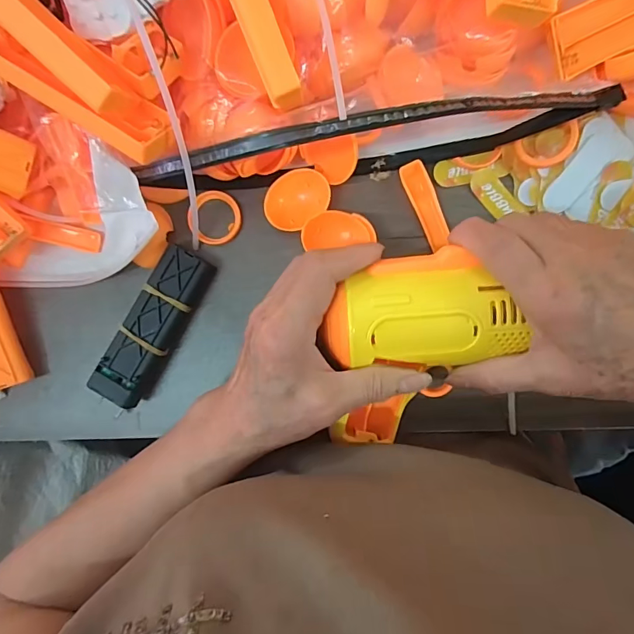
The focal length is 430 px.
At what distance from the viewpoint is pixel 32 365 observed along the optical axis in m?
0.301

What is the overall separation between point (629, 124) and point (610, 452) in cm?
34.3

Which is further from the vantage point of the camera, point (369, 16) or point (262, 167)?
point (262, 167)

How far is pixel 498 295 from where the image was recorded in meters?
0.216

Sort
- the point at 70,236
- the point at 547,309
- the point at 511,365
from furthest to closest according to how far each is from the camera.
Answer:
the point at 70,236 → the point at 511,365 → the point at 547,309

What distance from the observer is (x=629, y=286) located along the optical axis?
0.188 metres

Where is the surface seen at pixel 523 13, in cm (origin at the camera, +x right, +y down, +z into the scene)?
(10.4, -15.1, 22.3)

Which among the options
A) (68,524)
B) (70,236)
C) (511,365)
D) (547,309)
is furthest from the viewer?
(70,236)

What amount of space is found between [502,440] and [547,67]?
0.782 ft

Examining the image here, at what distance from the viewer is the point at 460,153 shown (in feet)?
0.922

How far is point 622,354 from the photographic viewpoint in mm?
187

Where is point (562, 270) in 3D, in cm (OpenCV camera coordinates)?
(11.0, -2.0, 19.2)

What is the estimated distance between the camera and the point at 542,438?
15.46 inches

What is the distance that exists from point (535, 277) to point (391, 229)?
0.113m

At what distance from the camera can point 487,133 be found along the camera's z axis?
274 millimetres

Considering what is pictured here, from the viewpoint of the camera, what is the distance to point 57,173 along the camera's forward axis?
26.8 cm

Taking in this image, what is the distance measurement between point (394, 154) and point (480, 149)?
0.179ft

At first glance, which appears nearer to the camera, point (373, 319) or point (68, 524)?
point (373, 319)

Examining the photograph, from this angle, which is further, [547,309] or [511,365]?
[511,365]

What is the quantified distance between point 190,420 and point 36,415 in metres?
0.141

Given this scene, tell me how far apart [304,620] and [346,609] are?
15 millimetres

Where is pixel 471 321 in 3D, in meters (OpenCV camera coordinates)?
(0.079, 0.003, 0.218)

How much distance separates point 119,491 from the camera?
249 millimetres
